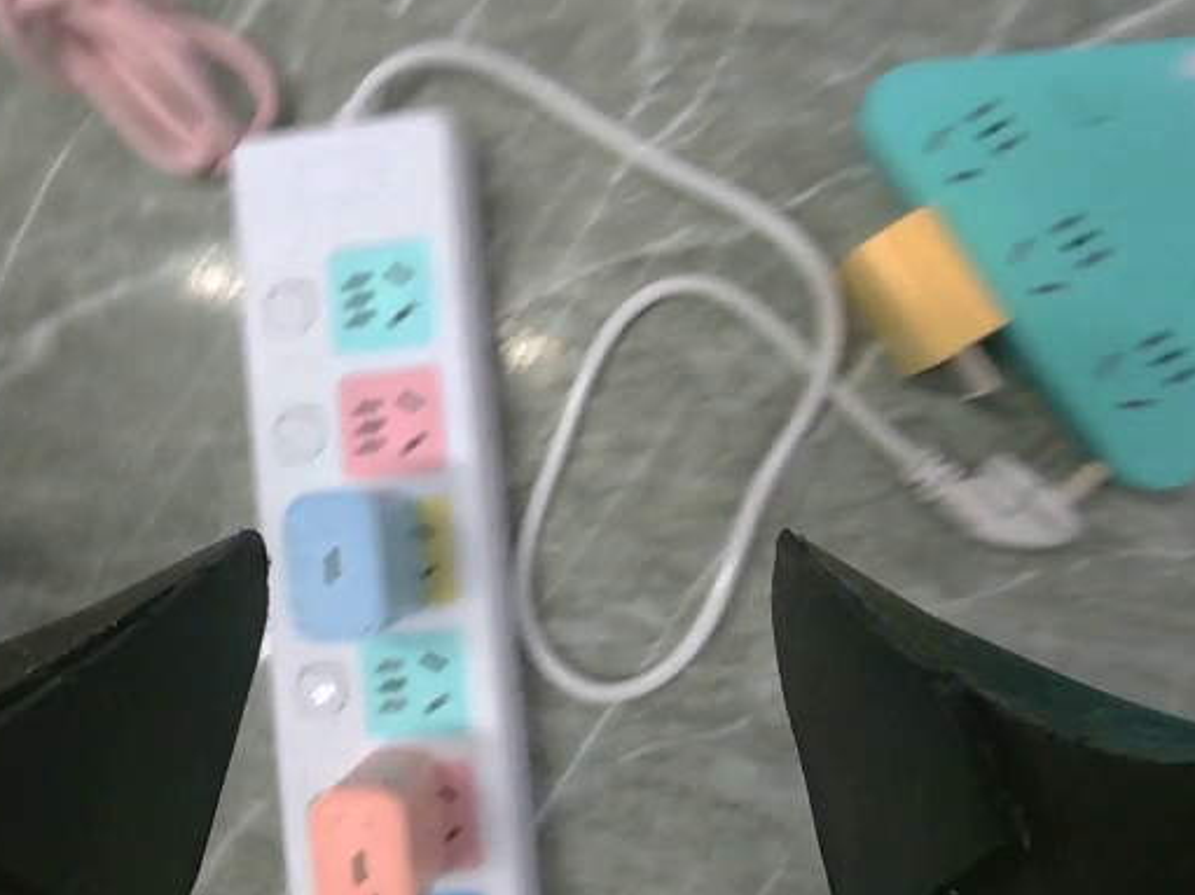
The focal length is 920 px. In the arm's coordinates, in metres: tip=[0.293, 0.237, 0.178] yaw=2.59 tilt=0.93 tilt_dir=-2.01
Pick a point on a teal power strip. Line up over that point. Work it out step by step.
Teal power strip: at (1102, 178)
Where the gripper would land: (613, 520)
Error right in the picture ≈ 0.146 m
Error up in the picture ≈ 0.100 m
Picture right, in the arm's axes = (cos(yaw), sin(yaw)) = (cos(2.59), sin(2.59)) = (-0.852, 0.524)
Picture up, in the arm's axes = (-sin(yaw), cos(yaw)) = (-0.524, -0.852)
Move = error right · picture right + error up · picture up = 0.146 · (-0.852, 0.524) + 0.100 · (-0.524, -0.852) = (-0.177, -0.009) m
Goal = tip + move = (0.293, 0.237) + (-0.177, -0.009) = (0.116, 0.228) m
Length of the move = √((-0.177)² + (-0.009)²) = 0.177 m
Already lined up (within 0.02 m)? 0.177 ≥ 0.02, so no
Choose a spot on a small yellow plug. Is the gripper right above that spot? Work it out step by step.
Small yellow plug: at (915, 286)
Where the gripper would land: (613, 520)
Error right in the picture ≈ 0.092 m
Error up in the picture ≈ 0.070 m
Picture right, in the arm's axes = (cos(yaw), sin(yaw)) = (cos(2.59), sin(2.59)) = (-0.852, 0.524)
Picture up, in the arm's axes = (-sin(yaw), cos(yaw)) = (-0.524, -0.852)
Move = error right · picture right + error up · picture up = 0.092 · (-0.852, 0.524) + 0.070 · (-0.524, -0.852) = (-0.115, -0.011) m
Goal = tip + move = (0.293, 0.237) + (-0.115, -0.011) = (0.178, 0.226) m
Length of the move = √((-0.115)² + (-0.011)²) = 0.116 m
Lined up (within 0.02 m)? 0.116 ≥ 0.02, so no
